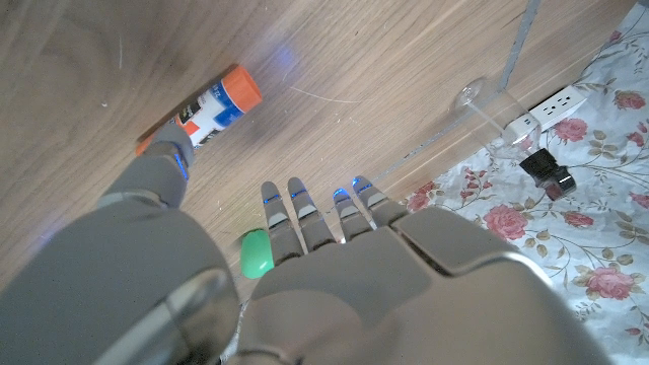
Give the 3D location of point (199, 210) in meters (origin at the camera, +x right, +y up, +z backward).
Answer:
(-0.156, -0.027, -0.295)

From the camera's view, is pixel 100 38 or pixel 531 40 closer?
pixel 100 38

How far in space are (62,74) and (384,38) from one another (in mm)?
234

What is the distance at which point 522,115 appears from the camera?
0.970 ft

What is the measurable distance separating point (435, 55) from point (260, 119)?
0.204 m

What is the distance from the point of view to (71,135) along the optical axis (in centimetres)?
16.2

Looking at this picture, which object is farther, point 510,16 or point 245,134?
point 510,16

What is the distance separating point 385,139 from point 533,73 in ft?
0.947

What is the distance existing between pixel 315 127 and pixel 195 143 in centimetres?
13.2

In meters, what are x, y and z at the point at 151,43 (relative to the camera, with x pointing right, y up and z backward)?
(-0.104, 0.082, -0.140)

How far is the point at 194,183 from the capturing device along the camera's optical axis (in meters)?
0.252

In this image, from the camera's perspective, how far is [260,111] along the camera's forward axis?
0.703 ft

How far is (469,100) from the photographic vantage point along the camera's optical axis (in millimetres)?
350

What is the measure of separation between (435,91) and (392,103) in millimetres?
70

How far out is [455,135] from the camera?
0.465 m

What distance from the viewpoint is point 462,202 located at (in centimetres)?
58.8

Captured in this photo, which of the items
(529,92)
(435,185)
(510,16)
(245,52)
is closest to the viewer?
(245,52)

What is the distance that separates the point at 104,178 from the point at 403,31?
29.6 cm

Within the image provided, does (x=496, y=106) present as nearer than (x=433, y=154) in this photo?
Yes

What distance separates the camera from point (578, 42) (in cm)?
36.6

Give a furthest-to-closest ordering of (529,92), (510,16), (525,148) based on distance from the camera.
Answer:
(529,92), (525,148), (510,16)

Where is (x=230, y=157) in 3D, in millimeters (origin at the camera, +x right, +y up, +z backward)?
(-96, 30, -246)

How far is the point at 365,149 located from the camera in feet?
1.158
